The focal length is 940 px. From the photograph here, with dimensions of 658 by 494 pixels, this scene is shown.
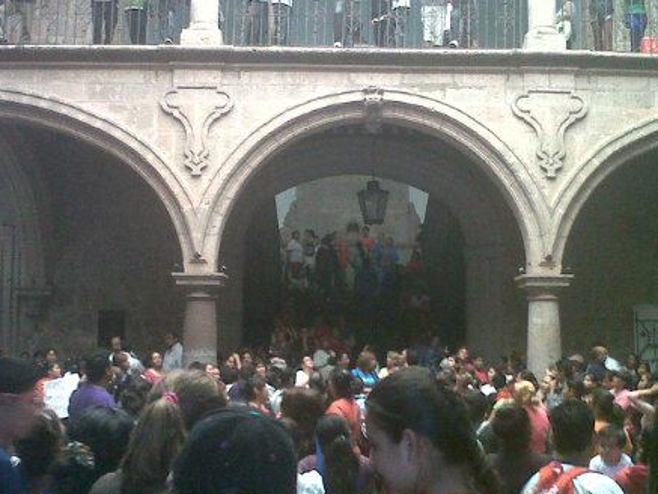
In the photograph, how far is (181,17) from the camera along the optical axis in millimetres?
14580

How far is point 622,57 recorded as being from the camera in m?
13.2

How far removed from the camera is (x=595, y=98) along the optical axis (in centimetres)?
1319

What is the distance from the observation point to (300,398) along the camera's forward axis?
199 inches

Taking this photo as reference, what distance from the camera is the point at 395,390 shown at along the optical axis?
228 cm

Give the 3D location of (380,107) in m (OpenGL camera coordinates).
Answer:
(0.72, 1.96, -13.19)

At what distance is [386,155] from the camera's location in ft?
54.0

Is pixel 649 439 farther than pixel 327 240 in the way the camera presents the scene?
No

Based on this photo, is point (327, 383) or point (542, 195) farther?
point (542, 195)

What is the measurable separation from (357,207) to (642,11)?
12037 mm

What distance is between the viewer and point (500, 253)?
1625cm

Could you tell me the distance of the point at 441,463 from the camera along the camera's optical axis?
7.32ft

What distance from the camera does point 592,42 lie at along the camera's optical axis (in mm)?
14857

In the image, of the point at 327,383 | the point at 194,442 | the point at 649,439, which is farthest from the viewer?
the point at 327,383

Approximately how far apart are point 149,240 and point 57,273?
1705mm

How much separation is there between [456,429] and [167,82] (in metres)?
11.6

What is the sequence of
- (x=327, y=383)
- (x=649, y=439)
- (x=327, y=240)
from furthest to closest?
(x=327, y=240), (x=327, y=383), (x=649, y=439)

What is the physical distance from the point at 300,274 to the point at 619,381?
34.7ft

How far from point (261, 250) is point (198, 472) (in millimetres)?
16230

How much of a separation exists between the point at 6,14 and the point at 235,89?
3.82 meters

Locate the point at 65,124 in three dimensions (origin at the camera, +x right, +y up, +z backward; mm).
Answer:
(-3713, 1728, -13284)

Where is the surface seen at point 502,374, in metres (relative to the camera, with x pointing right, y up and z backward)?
(2.04, -1.50, -10.99)

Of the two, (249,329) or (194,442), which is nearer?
(194,442)
